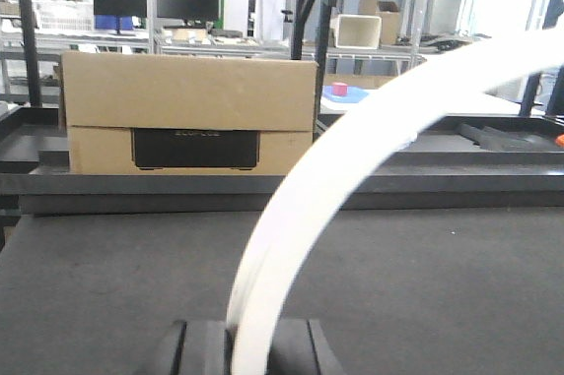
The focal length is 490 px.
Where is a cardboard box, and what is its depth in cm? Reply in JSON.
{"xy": [148, 114], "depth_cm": 87.4}
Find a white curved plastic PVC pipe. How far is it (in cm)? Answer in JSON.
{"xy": [409, 102], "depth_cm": 9.0}
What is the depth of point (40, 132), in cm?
163.7
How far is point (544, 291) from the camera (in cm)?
74.8
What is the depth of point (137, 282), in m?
0.71
